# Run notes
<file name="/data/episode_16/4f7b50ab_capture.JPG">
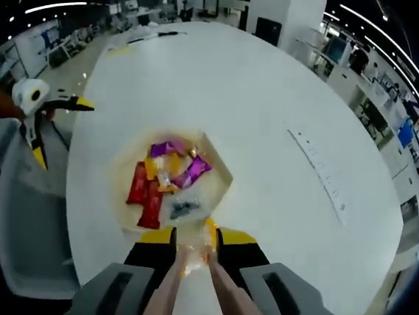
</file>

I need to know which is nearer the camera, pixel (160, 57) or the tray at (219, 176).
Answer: the tray at (219, 176)
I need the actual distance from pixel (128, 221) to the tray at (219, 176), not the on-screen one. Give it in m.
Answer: approx. 0.184m
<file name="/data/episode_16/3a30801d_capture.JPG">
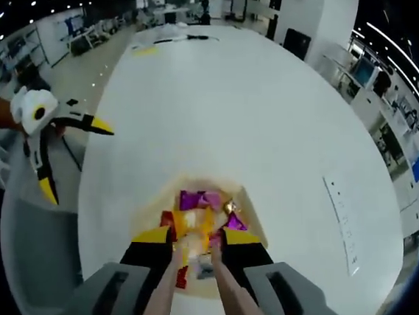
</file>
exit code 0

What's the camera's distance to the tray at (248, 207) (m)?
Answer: approx. 0.248m
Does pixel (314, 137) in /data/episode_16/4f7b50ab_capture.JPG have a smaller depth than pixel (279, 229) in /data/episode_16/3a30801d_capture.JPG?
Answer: no
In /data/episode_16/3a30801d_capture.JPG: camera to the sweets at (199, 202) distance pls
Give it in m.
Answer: approx. 0.251m
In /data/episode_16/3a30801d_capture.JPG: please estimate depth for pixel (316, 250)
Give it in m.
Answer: approx. 0.228m
